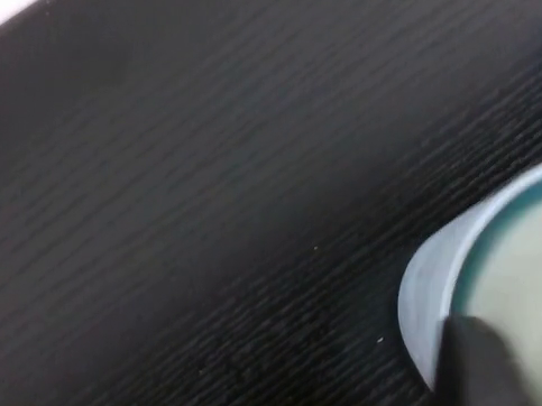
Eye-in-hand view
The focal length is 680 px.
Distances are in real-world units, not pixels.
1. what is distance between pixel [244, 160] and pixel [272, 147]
12 mm
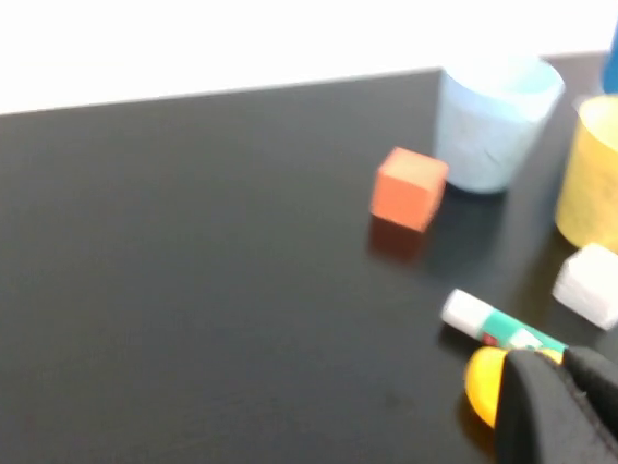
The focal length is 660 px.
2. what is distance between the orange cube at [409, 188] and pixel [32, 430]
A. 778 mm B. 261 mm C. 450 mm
B.
